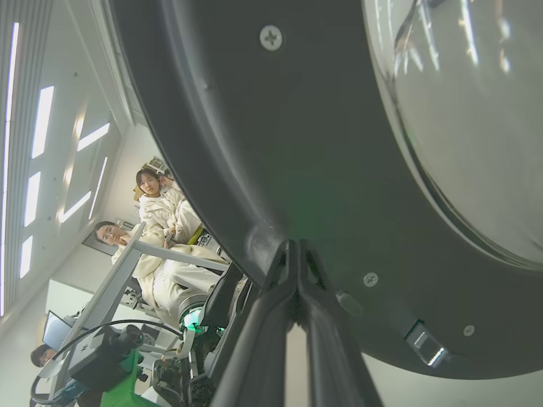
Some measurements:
How far into the scene is the spot at x=228, y=194, counting from the camera (millimeters)? Just the number.

114

Given 40 mm, is the spot at x=169, y=26 nearer the camera than that?

no

Which of the spot at x=416, y=300 and the spot at x=228, y=205 is at the front, depth-wise?

spot at x=228, y=205

How much is the distance from the spot at x=220, y=100 to the spot at x=228, y=205 (millimeters)? Just the number.

41

What's the distance from my viewpoint to the spot at x=278, y=124 (millimeters)? Just the number.

107

